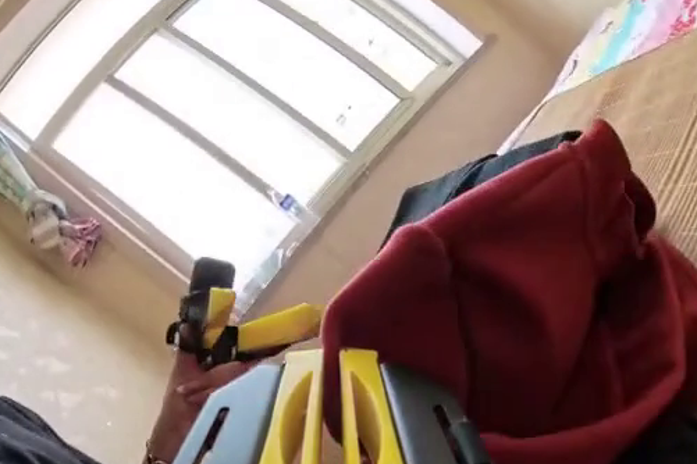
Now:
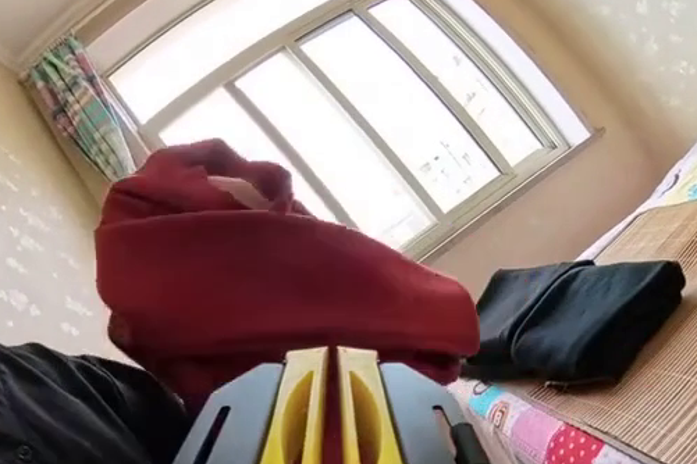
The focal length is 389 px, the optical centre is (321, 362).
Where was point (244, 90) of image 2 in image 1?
[125, 80]
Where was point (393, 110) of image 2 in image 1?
[278, 63]
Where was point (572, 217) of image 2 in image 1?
[480, 124]
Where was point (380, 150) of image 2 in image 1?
[273, 105]
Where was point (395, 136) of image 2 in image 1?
[285, 88]
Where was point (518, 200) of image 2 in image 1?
[422, 121]
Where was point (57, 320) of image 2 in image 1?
out of view
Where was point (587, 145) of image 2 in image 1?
[481, 53]
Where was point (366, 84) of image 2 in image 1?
[246, 43]
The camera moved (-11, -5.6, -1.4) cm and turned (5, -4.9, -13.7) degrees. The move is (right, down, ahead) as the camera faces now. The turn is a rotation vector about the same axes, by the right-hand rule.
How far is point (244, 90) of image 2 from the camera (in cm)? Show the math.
Same point in image 1: (125, 80)
Lens distortion: too large to triangulate
Estimated depth: about 200.5 cm
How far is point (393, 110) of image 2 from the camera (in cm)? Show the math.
Same point in image 1: (278, 63)
Lens distortion: too large to triangulate
Estimated depth: about 194.8 cm
